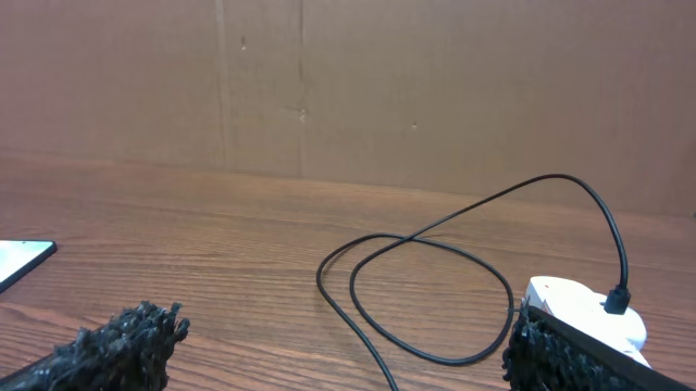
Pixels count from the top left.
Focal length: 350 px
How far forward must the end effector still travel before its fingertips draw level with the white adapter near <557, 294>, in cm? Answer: 17.5cm
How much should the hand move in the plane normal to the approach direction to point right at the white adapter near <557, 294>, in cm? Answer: 18.7cm right, 13.9cm down
